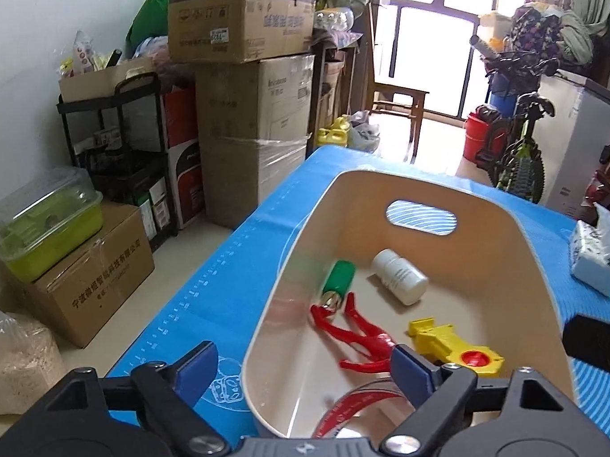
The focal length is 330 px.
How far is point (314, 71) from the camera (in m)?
1.137
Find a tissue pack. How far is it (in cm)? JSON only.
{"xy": [593, 257], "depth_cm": 37.8}
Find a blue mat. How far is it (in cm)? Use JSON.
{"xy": [216, 271], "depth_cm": 37.8}
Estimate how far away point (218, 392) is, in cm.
26.1
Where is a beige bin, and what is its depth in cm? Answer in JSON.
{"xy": [292, 254], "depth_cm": 22.6}
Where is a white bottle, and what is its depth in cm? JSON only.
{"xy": [400, 277], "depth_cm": 33.8}
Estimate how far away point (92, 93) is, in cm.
68.2
